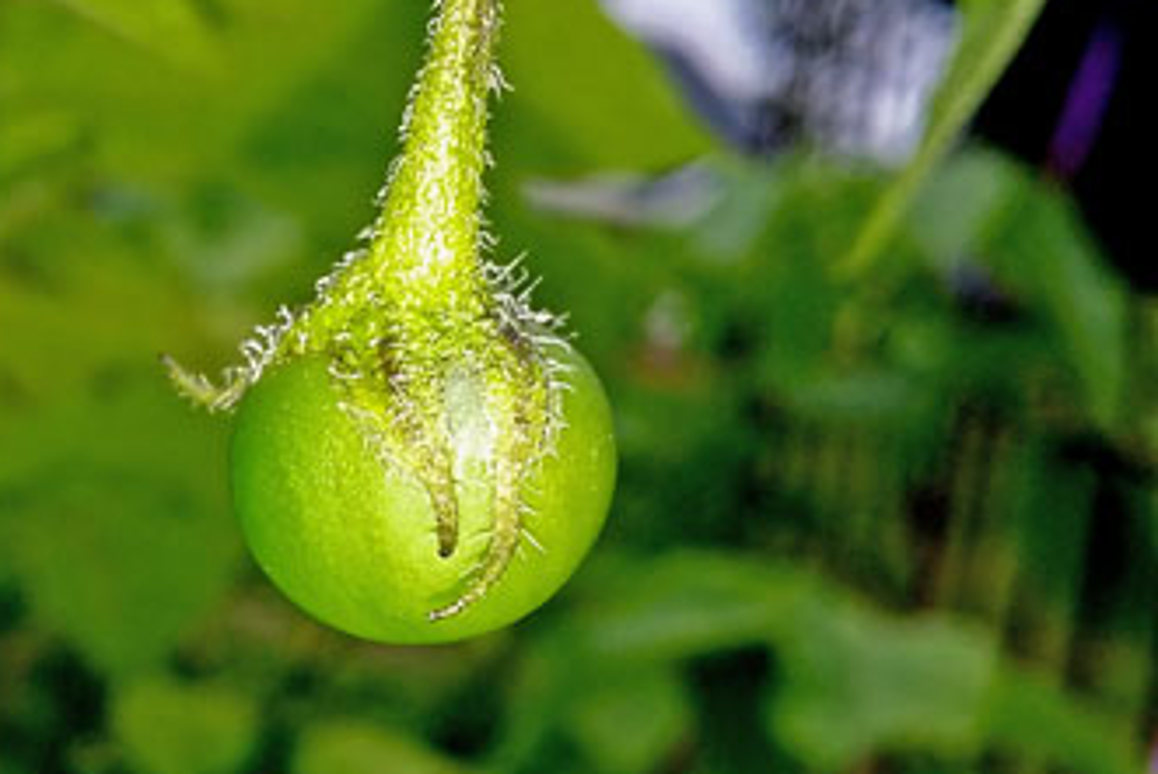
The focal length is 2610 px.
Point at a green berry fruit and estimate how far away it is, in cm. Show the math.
Pixel: (393, 513)
Edge pixels: (236, 499), (613, 488)
Apparent span = sqrt((613 - 236)^2 + (499 - 488)^2) = 377 px
True span: about 1.2 cm
Depth = focal length * true span / apparent span = 2610 * 1.2 / 377 = 8.3 cm
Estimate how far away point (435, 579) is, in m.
0.08
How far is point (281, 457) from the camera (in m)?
0.08
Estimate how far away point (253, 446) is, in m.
0.08
